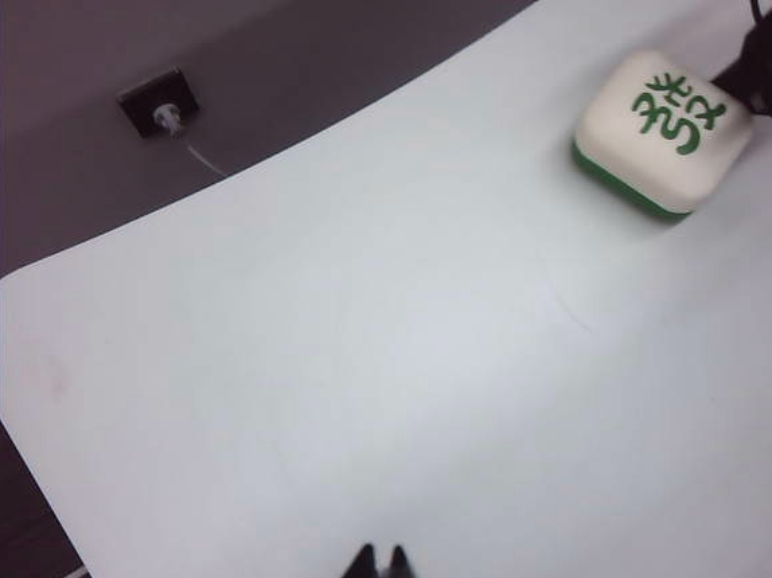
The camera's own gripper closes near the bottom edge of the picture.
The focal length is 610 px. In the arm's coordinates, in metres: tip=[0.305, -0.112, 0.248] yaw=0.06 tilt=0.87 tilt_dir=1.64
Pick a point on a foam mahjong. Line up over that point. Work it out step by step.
Foam mahjong: at (663, 132)
Where the gripper would land: (423, 559)
Error right in the picture: about 0.155 m
Error up in the picture: about 0.276 m
Picture right, in the arm's axes = (cos(yaw), sin(yaw)) = (cos(0.06), sin(0.06)) = (0.998, 0.060)
Picture up, in the arm's axes = (-sin(yaw), cos(yaw)) = (-0.060, 0.998)
Move = error right * picture right + error up * picture up = 0.155 * (0.998, 0.060) + 0.276 * (-0.060, 0.998) = (0.138, 0.285) m
New position = tip + move = (0.305, -0.112) + (0.138, 0.285) = (0.443, 0.173) m
Length of the move = sqrt(0.138^2 + 0.285^2) = 0.317 m
Lined up already (within 0.02 m)? 0.317 >= 0.02, so no
